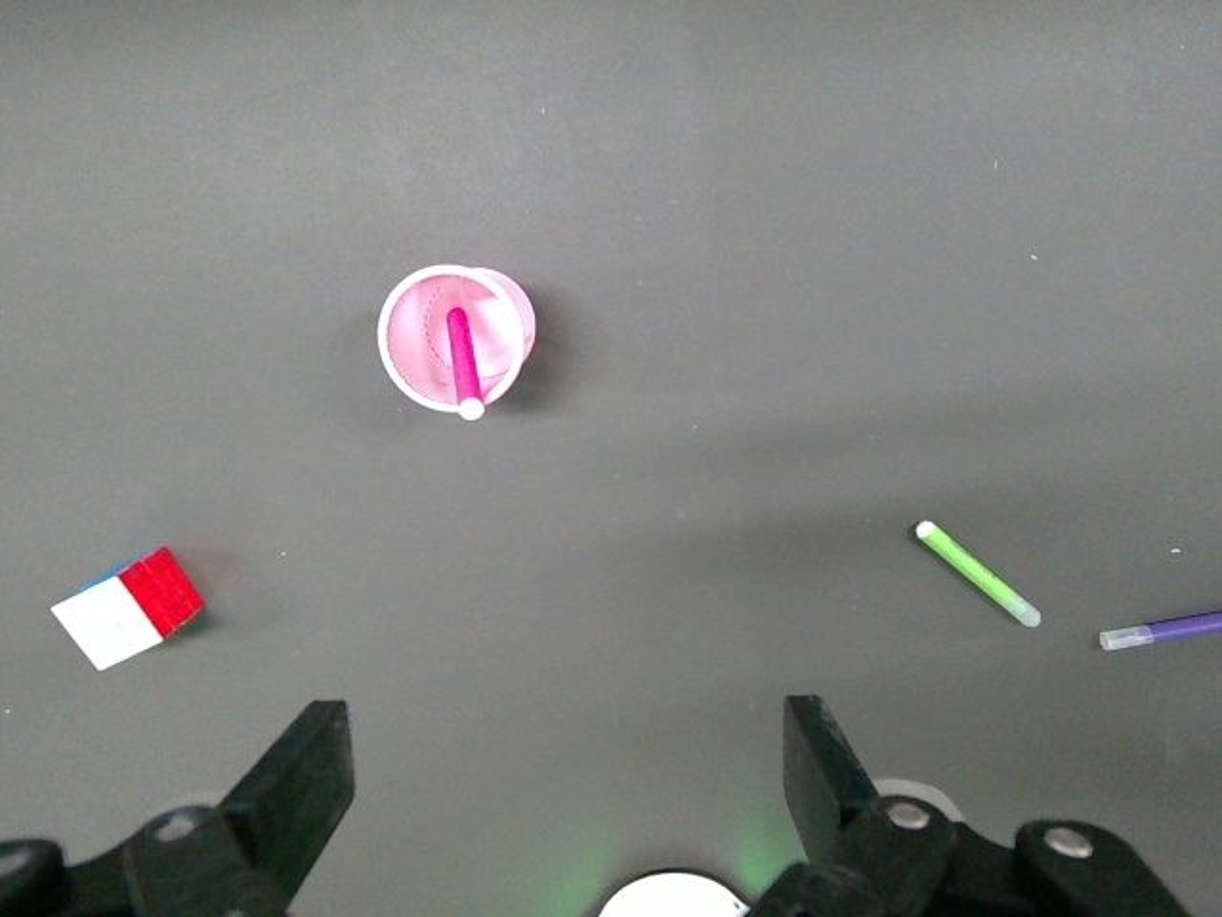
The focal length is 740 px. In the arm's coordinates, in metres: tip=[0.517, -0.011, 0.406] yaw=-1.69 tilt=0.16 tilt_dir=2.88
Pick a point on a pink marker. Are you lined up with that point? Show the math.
Pink marker: at (468, 392)
Spot straight below the gripper: (615, 416)
Gap right in the image ≈ -0.086 m
Gap up in the image ≈ 0.036 m
Image right, in the arm's axes = (cos(yaw), sin(yaw)) = (cos(-1.69), sin(-1.69)) = (-0.119, -0.993)
Image up, in the arm's axes = (-sin(yaw), cos(yaw)) = (0.993, -0.119)
Move = gap right * image right + gap up * image up = -0.086 * (-0.119, -0.993) + 0.036 * (0.993, -0.119) = (0.046, 0.081) m
New position = tip + move = (0.517, -0.011) + (0.046, 0.081) = (0.563, 0.070) m
Length of the move = sqrt(0.046^2 + 0.081^2) = 0.093 m
Lined up (within 0.02 m)? 0.093 >= 0.02, so no
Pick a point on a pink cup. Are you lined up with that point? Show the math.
Pink cup: at (413, 329)
Spot straight below the gripper: (615, 416)
Gap right in the image ≈ -0.135 m
Gap up in the image ≈ 0.071 m
Image right, in the arm's axes = (cos(yaw), sin(yaw)) = (cos(-1.69), sin(-1.69)) = (-0.119, -0.993)
Image up, in the arm's axes = (-sin(yaw), cos(yaw)) = (0.993, -0.119)
Move = gap right * image right + gap up * image up = -0.135 * (-0.119, -0.993) + 0.071 * (0.993, -0.119) = (0.087, 0.126) m
New position = tip + move = (0.517, -0.011) + (0.087, 0.126) = (0.604, 0.115) m
Length of the move = sqrt(0.087^2 + 0.126^2) = 0.153 m
Lined up (within 0.02 m)? 0.153 >= 0.02, so no
